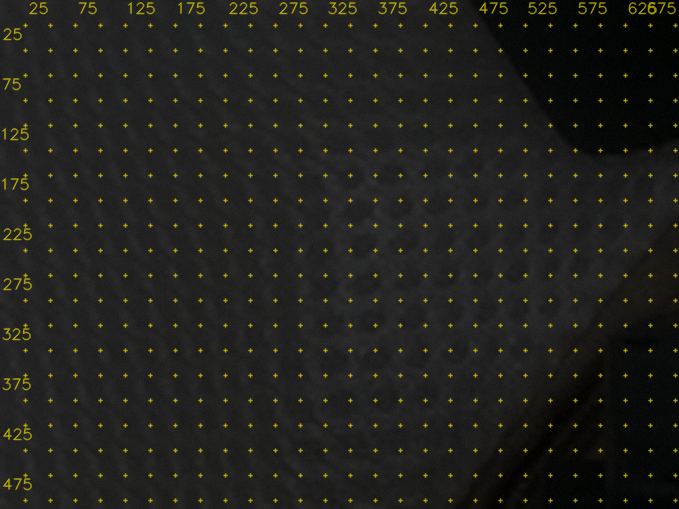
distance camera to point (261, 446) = 151 mm.
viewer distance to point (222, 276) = 155 mm.
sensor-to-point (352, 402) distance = 147 mm.
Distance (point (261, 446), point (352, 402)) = 14 mm.
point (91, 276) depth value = 162 mm.
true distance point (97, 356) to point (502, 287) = 57 mm.
